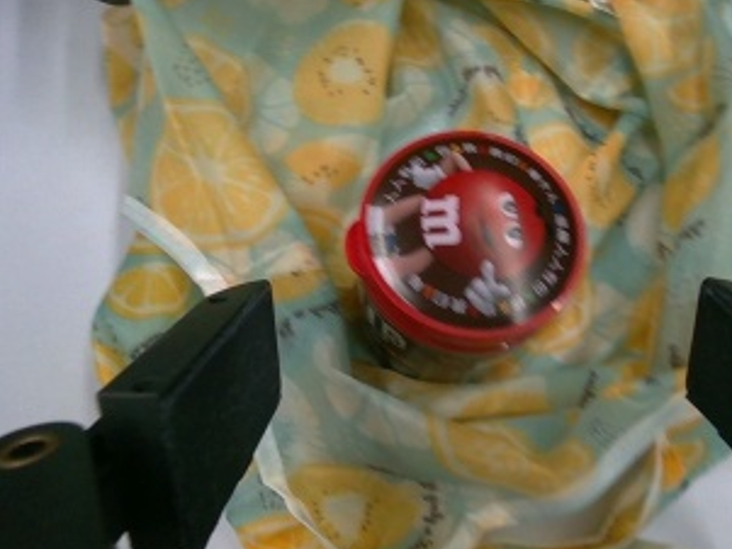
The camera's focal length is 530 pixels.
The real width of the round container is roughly seven centimetres.
